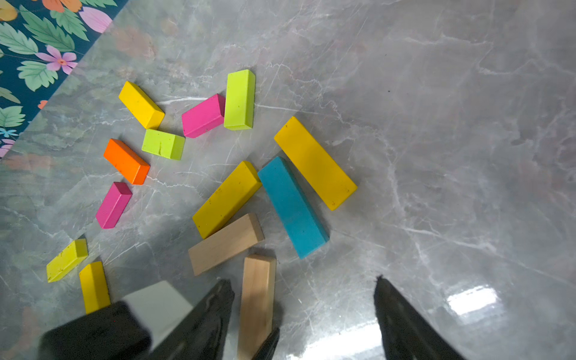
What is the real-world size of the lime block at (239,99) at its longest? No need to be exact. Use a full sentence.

The span of the lime block at (239,99) along its longest direction is 6 cm.

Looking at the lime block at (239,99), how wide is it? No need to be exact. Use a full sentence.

The physical width of the lime block at (239,99) comes out to 3 cm.

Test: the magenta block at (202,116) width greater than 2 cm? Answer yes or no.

Yes

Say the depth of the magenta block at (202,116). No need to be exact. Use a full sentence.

Seen from the camera, the magenta block at (202,116) lies at a depth of 25 cm.

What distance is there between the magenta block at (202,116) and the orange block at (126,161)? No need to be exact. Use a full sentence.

The segment joining the magenta block at (202,116) and the orange block at (126,161) has a length of 15 cm.

